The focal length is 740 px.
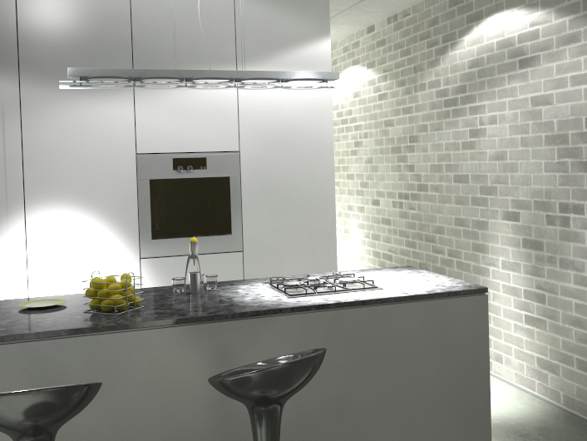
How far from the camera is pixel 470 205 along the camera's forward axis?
567 centimetres

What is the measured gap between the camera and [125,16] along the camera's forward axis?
16.0ft

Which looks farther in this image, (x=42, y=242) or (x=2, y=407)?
(x=42, y=242)

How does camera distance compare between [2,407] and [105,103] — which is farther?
[105,103]

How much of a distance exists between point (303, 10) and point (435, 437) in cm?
309

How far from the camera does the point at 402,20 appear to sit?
6614 millimetres

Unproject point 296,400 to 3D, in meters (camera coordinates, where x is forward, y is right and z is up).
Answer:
(3.38, 0.02, -0.81)

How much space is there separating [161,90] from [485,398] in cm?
286

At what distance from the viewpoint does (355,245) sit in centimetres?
808

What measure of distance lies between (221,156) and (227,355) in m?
2.13

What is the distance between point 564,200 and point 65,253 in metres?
3.21

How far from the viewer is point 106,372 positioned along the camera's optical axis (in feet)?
10.3

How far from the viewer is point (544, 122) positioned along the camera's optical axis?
15.4 ft

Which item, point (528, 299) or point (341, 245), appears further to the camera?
point (341, 245)

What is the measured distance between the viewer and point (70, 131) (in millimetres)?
4831

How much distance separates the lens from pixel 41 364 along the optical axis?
3050 millimetres

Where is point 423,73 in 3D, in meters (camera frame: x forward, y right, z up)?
(6.29, 1.13, 1.27)

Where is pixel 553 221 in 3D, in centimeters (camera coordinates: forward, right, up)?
(469, 168, -1)

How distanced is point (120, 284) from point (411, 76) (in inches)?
156

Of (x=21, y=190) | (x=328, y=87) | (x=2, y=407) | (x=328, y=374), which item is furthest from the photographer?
(x=21, y=190)

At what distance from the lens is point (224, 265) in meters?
5.18

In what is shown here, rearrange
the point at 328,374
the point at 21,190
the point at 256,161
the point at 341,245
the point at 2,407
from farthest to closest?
1. the point at 341,245
2. the point at 256,161
3. the point at 21,190
4. the point at 328,374
5. the point at 2,407

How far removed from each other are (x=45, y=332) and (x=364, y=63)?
5236 mm
